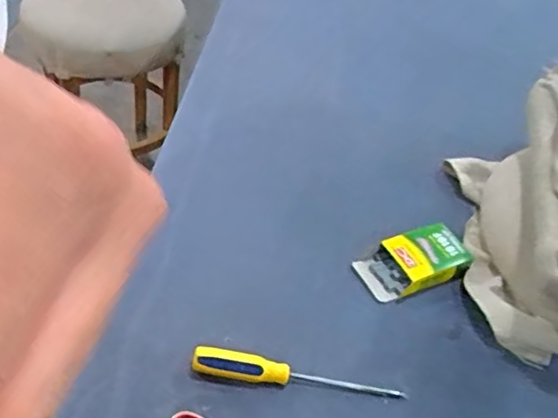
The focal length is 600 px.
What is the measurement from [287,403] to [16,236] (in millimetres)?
634

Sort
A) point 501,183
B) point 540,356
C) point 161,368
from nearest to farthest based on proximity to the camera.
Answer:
point 161,368
point 540,356
point 501,183

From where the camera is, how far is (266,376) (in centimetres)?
69.4

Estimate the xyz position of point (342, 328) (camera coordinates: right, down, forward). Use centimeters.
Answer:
(8.3, 15.7, 79.4)

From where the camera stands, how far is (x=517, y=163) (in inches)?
37.89

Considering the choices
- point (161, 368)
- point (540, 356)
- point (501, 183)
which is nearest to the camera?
point (161, 368)

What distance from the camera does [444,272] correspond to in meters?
0.842

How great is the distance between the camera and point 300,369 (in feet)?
2.335

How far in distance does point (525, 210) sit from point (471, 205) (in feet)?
0.295

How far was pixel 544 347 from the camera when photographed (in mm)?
781

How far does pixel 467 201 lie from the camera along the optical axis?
972 millimetres

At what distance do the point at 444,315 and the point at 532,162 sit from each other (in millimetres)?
262

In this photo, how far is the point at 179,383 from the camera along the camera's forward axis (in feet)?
2.255

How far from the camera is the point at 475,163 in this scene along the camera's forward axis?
1034mm

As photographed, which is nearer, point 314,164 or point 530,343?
point 530,343

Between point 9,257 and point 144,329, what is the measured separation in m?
0.678

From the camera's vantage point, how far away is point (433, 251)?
85.7 cm

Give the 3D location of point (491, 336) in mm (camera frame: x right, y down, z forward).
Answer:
(271, 164, 793)

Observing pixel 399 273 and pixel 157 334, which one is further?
pixel 399 273

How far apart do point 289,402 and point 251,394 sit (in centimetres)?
4.4

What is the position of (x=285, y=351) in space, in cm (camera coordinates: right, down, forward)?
(0.8, 17.4, 73.6)

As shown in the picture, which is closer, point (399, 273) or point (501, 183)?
point (399, 273)

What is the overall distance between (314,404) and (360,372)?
7.4cm
